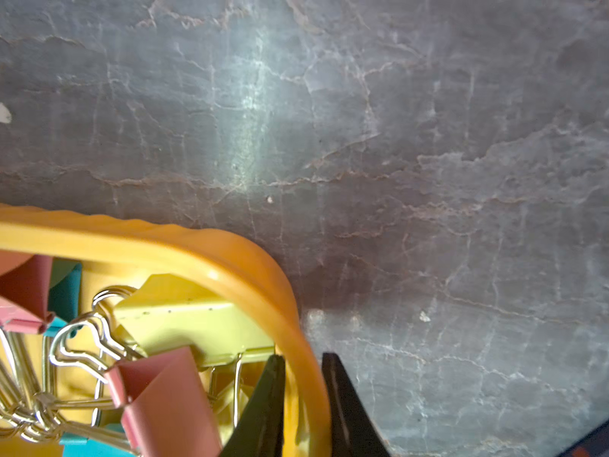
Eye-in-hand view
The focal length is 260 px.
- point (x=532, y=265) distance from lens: 127 millimeters
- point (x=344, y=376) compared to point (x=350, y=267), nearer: Point (x=344, y=376)
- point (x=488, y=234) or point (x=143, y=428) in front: Point (x=143, y=428)
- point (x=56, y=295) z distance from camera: 121 millimeters
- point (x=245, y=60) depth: 110 millimeters
